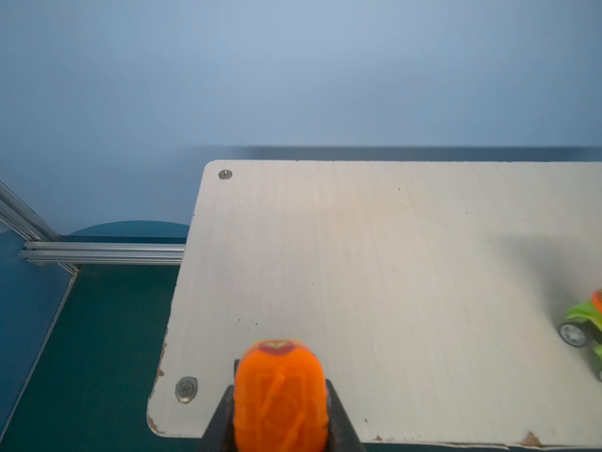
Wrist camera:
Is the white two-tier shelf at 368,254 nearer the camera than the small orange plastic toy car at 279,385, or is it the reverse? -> The small orange plastic toy car
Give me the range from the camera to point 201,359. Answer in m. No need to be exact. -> Around 0.13 m
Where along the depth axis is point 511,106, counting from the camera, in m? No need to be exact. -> Around 0.33 m
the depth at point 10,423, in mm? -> Around 345 mm
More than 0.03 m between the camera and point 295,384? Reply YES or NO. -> YES
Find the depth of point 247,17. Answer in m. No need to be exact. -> Around 0.24 m
